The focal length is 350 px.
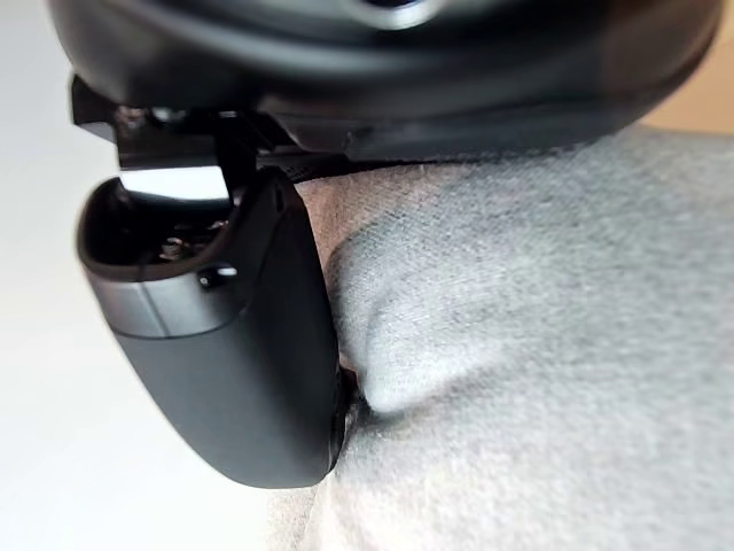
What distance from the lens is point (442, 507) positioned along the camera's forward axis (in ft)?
0.229

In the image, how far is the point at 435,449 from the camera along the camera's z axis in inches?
2.83

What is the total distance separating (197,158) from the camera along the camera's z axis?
5.3cm

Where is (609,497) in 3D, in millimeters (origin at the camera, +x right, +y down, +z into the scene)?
(39, 37, 58)

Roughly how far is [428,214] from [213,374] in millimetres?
52

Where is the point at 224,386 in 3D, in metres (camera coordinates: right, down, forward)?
(-0.028, 0.020, 0.064)

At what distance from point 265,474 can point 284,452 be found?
0.012m

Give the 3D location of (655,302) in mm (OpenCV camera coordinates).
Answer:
(47, 4, 58)

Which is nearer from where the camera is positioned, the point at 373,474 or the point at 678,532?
the point at 678,532

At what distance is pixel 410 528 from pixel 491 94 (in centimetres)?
8.3

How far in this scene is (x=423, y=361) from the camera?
0.247 feet

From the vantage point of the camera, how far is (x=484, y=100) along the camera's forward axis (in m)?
0.049

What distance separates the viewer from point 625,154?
6.3 centimetres

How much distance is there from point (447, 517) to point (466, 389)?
25 millimetres

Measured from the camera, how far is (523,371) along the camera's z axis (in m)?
0.067

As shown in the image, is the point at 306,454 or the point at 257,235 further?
the point at 306,454

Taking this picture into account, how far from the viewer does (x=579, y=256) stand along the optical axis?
65mm

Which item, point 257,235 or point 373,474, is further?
point 373,474

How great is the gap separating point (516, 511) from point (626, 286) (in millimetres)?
46

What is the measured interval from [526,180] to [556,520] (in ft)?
0.206

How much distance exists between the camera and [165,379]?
0.211 ft
